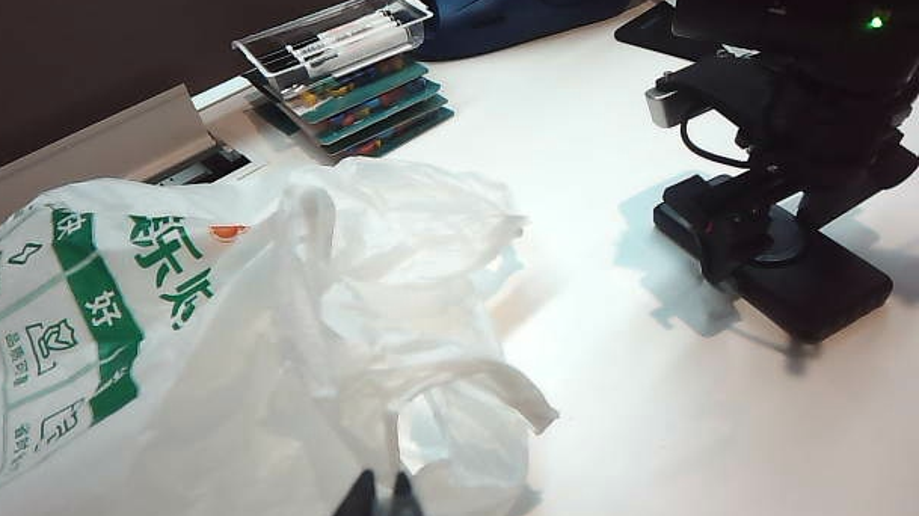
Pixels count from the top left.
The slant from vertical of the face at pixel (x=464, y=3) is 69°.
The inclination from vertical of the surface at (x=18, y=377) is 82°.
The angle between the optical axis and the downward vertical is 48°.
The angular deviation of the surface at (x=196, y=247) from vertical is 46°.
